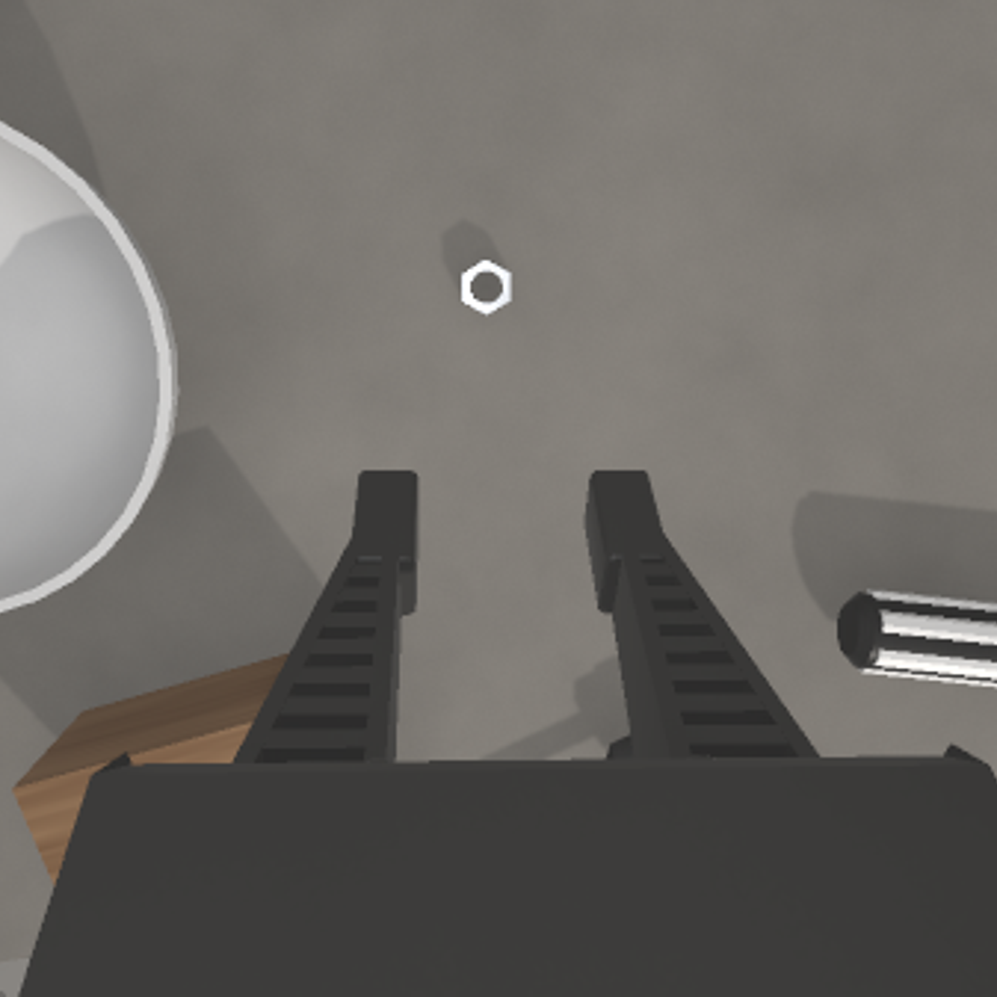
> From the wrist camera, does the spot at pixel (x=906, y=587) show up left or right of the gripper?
right
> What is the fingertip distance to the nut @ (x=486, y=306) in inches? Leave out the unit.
3.9
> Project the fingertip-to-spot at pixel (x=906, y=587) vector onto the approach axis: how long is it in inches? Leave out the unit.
2.4
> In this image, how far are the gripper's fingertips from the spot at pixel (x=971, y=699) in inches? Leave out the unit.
7.7
